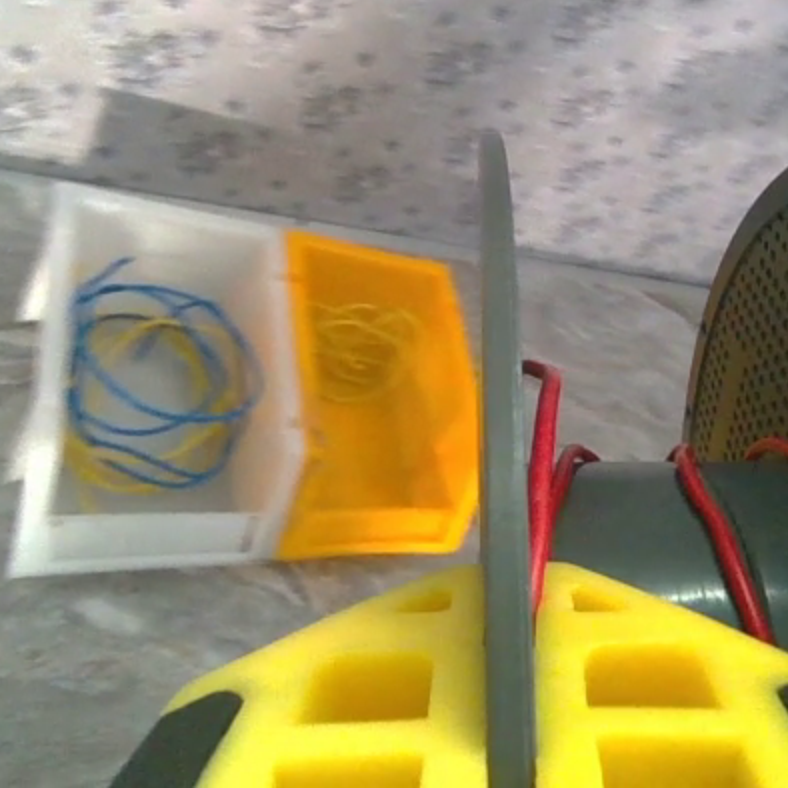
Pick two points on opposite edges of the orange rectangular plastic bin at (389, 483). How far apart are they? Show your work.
Real size ≈ 18.3 cm
Edge pixels: (376, 552), (387, 252)
Size in pixels = sqrt((387 - 376)^2 + (552 - 252)^2) = 300 px
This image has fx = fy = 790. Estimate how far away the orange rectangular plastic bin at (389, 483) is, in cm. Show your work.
Distance from the camera = focal length * real size / size in pixels = 790 * 18.3 / 300 = 48.2 cm
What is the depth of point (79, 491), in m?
0.386
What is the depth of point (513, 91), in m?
0.544
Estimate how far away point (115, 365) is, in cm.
43.3
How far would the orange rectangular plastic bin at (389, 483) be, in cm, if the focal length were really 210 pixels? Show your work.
Distance from the camera = focal length * real size / size in pixels = 210 * 18.3 / 300 = 12.8 cm
